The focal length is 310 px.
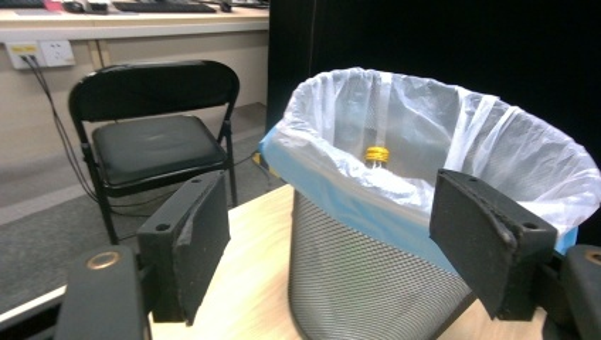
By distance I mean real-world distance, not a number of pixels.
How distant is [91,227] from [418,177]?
136.1cm

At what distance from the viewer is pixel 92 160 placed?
0.907 m

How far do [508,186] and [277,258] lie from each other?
306mm

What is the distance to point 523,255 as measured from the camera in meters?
0.066

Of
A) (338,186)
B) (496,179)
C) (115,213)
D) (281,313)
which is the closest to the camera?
(338,186)

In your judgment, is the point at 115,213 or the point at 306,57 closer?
the point at 115,213

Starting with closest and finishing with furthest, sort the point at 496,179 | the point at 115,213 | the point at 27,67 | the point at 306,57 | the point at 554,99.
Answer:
1. the point at 496,179
2. the point at 554,99
3. the point at 27,67
4. the point at 115,213
5. the point at 306,57

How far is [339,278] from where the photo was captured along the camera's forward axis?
0.291 m

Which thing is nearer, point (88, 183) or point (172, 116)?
point (172, 116)

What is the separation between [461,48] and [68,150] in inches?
61.01

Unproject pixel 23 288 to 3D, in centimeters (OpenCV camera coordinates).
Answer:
(-93.0, 40.1, 102.9)

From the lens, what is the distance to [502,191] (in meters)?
0.303

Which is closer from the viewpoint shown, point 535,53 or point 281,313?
point 281,313

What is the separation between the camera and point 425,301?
265 millimetres

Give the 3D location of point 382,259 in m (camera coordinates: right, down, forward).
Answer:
(0.067, 0.073, 0.248)

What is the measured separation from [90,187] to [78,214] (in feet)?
0.413

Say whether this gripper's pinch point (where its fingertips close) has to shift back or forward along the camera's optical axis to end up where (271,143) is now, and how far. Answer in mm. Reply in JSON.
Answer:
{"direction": "forward", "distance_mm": 129}

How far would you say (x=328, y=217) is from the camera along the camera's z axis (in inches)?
10.48

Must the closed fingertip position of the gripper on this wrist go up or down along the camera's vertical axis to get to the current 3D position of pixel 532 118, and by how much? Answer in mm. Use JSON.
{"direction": "up", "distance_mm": 55}

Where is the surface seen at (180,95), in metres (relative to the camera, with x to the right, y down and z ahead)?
(-0.335, -0.209, 0.867)

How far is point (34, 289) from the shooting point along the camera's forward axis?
1.027m

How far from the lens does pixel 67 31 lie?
3.564 feet

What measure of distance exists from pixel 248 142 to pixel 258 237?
1.518m

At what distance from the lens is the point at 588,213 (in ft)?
0.576

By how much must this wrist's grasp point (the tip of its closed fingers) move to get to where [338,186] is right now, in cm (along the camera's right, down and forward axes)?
(1.3, 0.4, 7.6)

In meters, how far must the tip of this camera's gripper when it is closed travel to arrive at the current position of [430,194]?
0.080

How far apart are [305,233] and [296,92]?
140 mm
